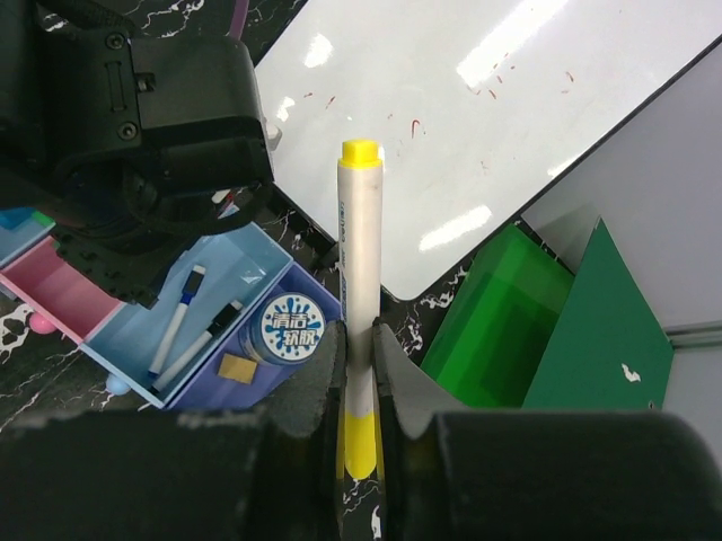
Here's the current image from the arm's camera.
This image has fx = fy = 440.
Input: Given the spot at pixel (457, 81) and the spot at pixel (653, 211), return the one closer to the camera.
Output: The spot at pixel (457, 81), by the look of it.
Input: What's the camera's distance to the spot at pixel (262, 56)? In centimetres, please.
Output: Looks like 42.8 cm.
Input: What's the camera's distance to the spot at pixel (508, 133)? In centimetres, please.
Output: I'd say 43.3 cm.
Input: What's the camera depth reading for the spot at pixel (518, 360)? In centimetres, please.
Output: About 59.4 cm.
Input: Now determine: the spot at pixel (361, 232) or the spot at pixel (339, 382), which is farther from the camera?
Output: The farther one is the spot at pixel (361, 232).
